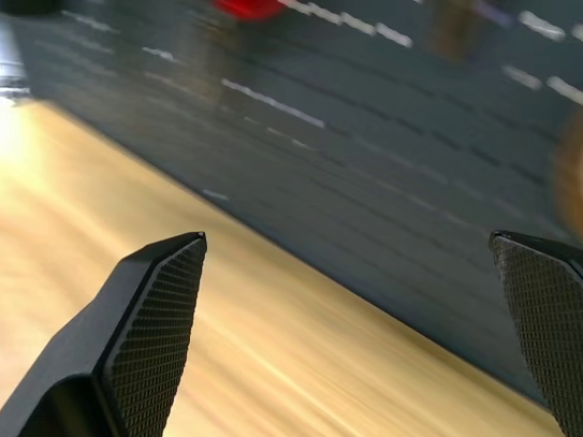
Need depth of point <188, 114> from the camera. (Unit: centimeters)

38.2

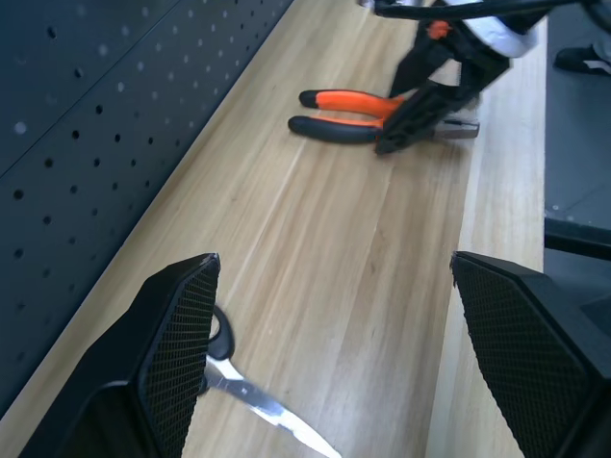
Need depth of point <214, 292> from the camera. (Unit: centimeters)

9.8

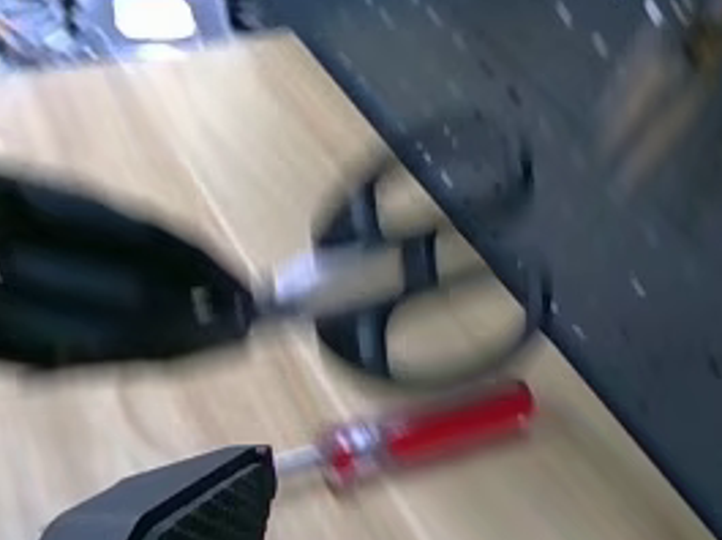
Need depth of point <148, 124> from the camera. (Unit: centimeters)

58.7

